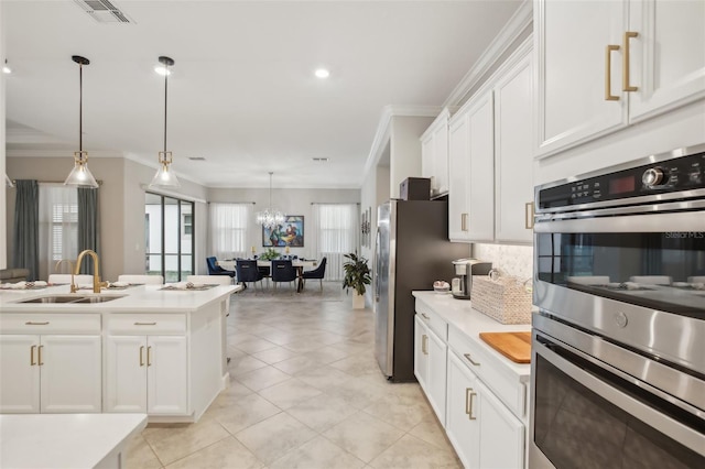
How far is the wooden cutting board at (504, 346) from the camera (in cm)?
158.0
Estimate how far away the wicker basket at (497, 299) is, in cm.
208.6
